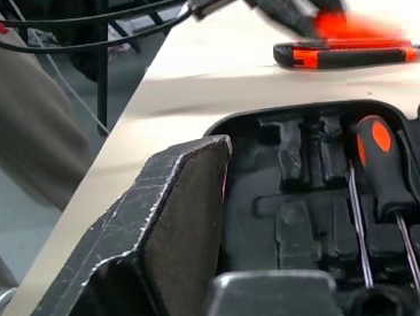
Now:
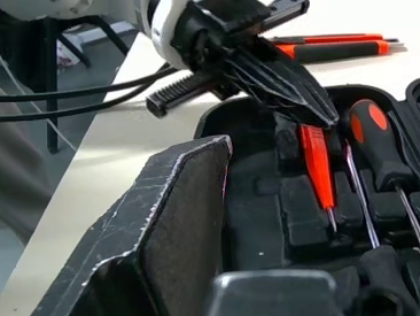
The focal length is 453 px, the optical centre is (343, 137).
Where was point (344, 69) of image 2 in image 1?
[365, 78]
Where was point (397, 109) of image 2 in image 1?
[407, 129]
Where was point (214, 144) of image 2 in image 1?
on the gripper
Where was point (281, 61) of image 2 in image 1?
moved
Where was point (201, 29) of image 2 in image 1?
moved
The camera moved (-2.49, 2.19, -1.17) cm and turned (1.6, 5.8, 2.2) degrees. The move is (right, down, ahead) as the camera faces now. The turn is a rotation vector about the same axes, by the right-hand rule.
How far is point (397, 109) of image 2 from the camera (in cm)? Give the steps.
In image 1: (407, 129)
Lens distortion: small
Corrected for the turn = (407, 129) rotated by (-1.6, -5.8, -2.2) degrees = (361, 140)
Disparity in x = 361 - 397 = -36 px
Pixels from centre = 361 - 343 = 18 px
Depth = (focal length × move right - pixels from centre × move ahead) / disparity = (453 × (-2.49) - 18 × (-1.17)) / (-36) = (-1127.97 - (-21.06)) / (-36) = -1106.91 / (-36) = 30.7 cm
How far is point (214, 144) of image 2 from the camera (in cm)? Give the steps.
In image 1: it moves with the camera, so can't triangulate
Estimated depth ≈ 9.3 cm
